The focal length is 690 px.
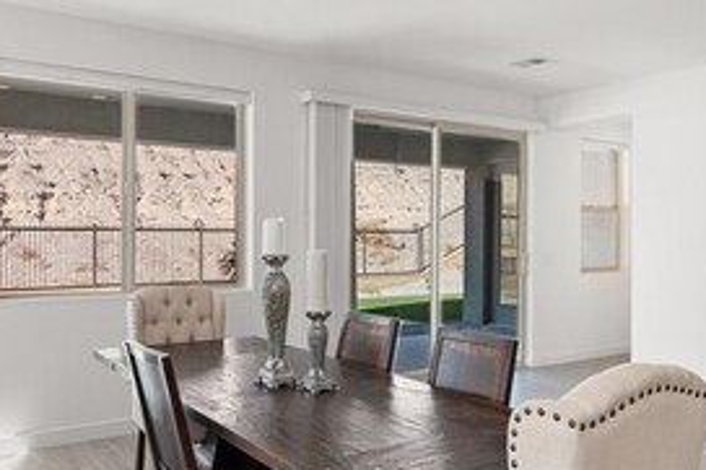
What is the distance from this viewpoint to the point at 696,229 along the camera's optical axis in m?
5.56

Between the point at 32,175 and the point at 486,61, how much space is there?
3411mm

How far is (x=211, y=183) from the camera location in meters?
4.83

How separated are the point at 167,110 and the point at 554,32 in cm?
264

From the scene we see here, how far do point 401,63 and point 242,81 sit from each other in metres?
1.35

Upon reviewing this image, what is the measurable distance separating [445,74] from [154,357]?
4.39 metres

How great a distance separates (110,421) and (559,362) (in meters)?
4.58

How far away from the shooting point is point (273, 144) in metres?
4.98

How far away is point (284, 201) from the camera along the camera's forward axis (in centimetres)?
501

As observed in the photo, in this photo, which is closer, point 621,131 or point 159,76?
point 159,76

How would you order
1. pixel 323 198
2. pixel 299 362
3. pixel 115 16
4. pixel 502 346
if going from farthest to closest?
pixel 323 198 → pixel 115 16 → pixel 299 362 → pixel 502 346

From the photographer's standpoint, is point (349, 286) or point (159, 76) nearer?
point (159, 76)

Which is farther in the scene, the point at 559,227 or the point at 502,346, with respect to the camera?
the point at 559,227

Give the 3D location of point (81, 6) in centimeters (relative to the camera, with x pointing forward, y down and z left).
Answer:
(396, -135, 161)

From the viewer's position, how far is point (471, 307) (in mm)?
6916

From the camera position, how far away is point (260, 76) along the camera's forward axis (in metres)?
4.93

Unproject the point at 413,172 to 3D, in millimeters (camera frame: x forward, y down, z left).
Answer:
(6129, -551, -516)

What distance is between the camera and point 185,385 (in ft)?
8.56

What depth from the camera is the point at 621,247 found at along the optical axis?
777 centimetres

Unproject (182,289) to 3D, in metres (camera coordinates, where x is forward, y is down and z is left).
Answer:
(3.68, 0.30, 0.94)

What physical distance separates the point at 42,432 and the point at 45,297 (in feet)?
2.65

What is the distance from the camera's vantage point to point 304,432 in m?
2.03

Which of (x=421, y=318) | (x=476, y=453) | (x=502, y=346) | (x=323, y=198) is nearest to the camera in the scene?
(x=476, y=453)
